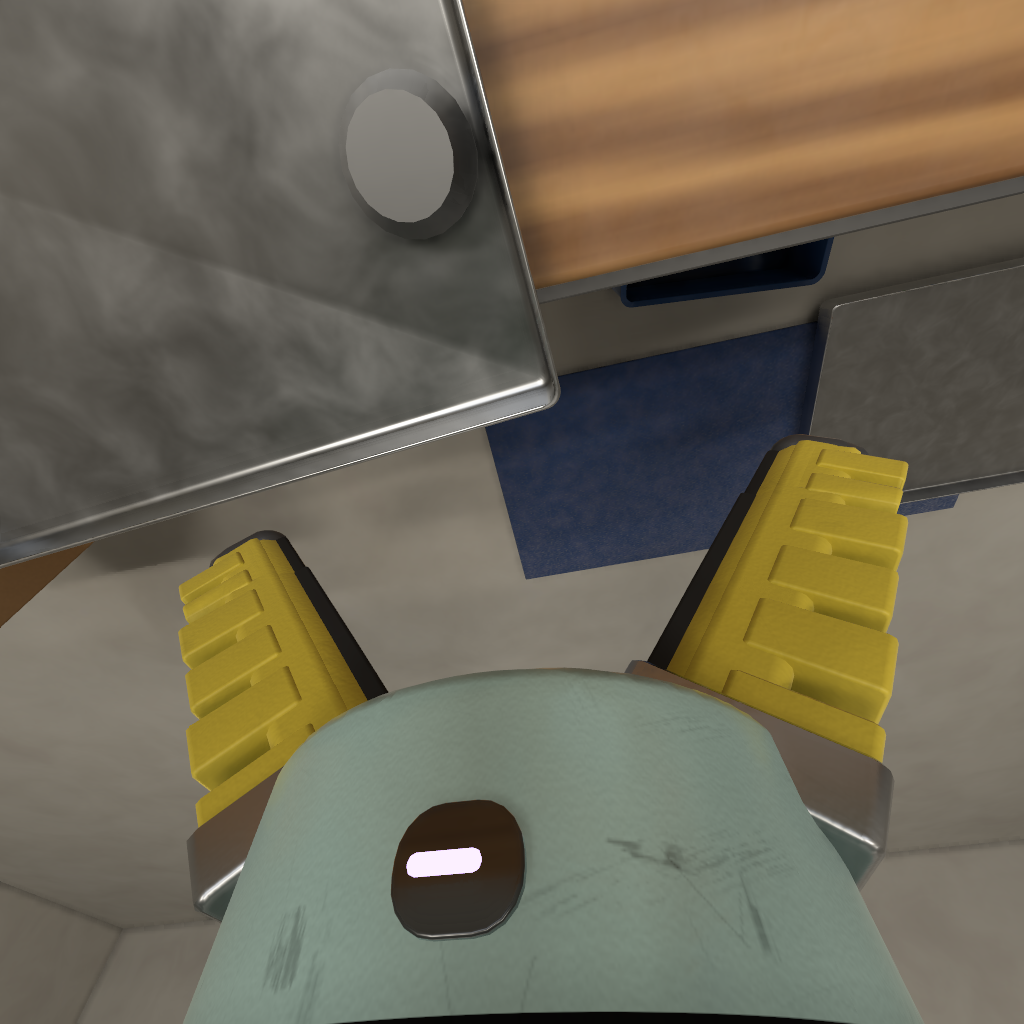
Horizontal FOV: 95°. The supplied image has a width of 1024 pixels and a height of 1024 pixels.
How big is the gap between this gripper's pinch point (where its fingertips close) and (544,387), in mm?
229

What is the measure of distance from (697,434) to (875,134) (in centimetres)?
100.4

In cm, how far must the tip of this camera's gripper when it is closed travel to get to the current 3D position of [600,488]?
121.9

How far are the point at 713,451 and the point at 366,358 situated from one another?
1133 millimetres

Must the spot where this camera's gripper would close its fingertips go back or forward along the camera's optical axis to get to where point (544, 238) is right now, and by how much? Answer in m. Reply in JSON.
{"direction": "forward", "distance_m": 0.163}

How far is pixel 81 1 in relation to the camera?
0.216 meters

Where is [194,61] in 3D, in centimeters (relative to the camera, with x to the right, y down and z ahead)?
(-15.7, -22.2, 22.9)

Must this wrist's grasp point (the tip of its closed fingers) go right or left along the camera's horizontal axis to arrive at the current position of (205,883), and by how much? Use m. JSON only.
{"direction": "left", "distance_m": 0.036}

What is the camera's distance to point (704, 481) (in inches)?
51.37

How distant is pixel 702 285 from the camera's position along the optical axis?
95.2cm

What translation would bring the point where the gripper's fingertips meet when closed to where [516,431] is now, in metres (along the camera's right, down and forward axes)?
(0.009, -0.214, 1.081)

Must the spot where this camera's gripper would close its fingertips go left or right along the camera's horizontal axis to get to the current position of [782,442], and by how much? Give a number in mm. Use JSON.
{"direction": "right", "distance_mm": 55}

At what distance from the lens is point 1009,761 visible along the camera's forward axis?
93.59 inches

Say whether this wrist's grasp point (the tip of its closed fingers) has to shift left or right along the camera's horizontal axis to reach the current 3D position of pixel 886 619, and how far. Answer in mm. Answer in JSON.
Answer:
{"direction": "right", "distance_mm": 47}

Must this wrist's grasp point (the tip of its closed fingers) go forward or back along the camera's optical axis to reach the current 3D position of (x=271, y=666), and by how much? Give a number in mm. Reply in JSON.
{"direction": "back", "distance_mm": 42}

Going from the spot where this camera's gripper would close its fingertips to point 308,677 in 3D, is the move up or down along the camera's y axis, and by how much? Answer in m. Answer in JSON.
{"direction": "down", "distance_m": 0.020}

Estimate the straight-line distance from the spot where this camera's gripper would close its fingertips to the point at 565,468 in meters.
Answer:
1.166

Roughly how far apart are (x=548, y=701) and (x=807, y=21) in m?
0.349

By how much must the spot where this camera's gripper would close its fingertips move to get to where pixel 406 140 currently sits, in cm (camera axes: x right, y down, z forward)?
(-5.1, -17.7, 9.6)

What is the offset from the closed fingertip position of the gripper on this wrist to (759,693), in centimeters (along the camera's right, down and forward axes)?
(2.7, 1.6, -6.2)
